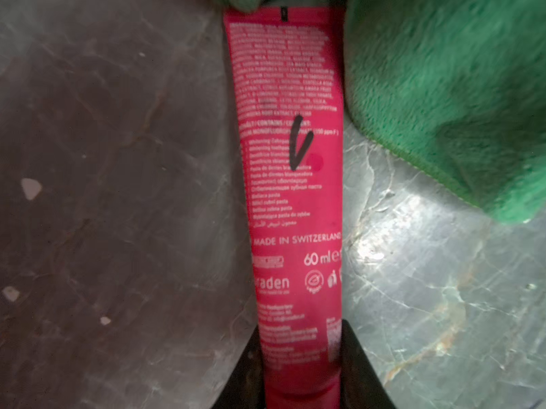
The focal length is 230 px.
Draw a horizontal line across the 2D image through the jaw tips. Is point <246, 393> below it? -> Yes.
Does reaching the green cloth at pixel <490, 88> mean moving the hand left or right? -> Should be right.
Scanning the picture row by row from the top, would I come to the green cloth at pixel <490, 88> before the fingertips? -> Yes.
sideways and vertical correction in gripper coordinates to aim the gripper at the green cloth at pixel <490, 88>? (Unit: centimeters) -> The in-plane displacement from the gripper axis to the green cloth at pixel <490, 88> amounts to 5.2 cm right and 8.6 cm up.
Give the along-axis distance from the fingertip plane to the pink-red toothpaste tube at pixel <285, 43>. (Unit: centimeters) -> Around 3.5 cm forward.
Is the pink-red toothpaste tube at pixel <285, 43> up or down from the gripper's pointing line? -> To aim directly at the pink-red toothpaste tube at pixel <285, 43>, the end effector must shift, in its own frame, up.
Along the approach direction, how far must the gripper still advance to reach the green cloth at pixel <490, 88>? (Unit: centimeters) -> The green cloth at pixel <490, 88> is 0.8 cm ahead.
